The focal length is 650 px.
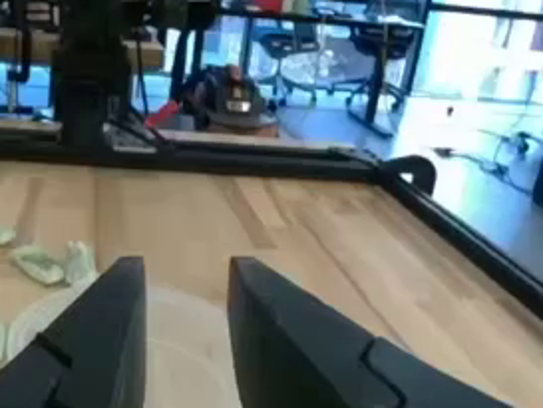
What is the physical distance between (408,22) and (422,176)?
3.819 m

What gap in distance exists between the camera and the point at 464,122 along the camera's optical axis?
4.572 meters

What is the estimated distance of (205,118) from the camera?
8.495 ft

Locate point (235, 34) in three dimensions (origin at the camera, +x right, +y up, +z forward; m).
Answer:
(-0.221, 1.004, 3.860)

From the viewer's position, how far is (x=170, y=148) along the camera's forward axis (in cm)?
77.2

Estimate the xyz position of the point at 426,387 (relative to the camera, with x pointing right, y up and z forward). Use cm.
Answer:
(1.5, -1.8, 6.9)

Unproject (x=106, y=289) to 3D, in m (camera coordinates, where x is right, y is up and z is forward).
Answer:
(-0.023, -0.012, 0.089)

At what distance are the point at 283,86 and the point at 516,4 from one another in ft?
5.497

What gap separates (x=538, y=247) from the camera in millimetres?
3120

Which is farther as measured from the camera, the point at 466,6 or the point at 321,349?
the point at 466,6

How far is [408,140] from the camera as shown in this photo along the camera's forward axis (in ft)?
13.435

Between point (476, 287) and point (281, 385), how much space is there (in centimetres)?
54.7

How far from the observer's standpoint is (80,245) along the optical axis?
0.533 metres

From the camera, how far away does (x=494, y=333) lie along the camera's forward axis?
1.731ft

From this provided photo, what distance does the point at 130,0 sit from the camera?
57.0 centimetres

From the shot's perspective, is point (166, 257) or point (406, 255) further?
point (406, 255)

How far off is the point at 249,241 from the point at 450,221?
0.725 ft

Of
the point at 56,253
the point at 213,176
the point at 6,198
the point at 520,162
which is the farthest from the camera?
the point at 520,162

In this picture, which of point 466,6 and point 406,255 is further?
point 466,6

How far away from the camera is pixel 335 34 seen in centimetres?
426.1

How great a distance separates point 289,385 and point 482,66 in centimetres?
495.9

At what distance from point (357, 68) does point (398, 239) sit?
383.6cm

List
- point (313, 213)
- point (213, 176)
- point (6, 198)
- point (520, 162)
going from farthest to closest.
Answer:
point (520, 162) > point (213, 176) > point (313, 213) > point (6, 198)
